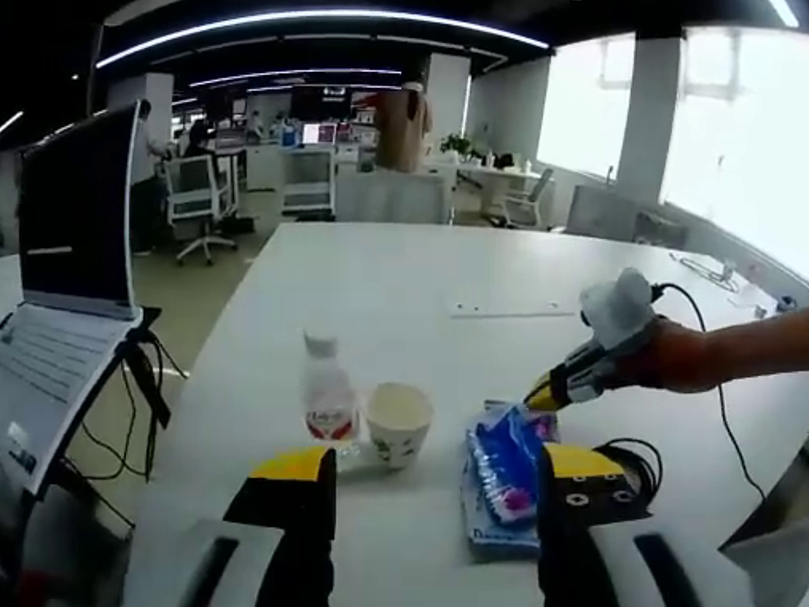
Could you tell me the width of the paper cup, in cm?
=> About 6.2cm, judging by the image.
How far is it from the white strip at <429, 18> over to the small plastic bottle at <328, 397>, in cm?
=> About 502.3cm, straight-line.
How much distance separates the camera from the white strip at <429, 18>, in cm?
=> Roughly 335.4cm.
